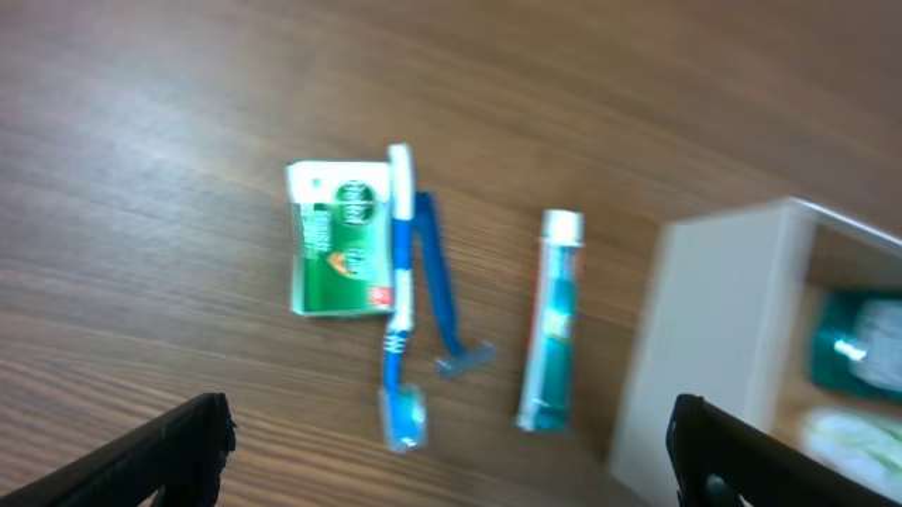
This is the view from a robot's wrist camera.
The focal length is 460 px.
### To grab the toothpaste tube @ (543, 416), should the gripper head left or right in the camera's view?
Right.

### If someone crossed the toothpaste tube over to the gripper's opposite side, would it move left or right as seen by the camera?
Left.

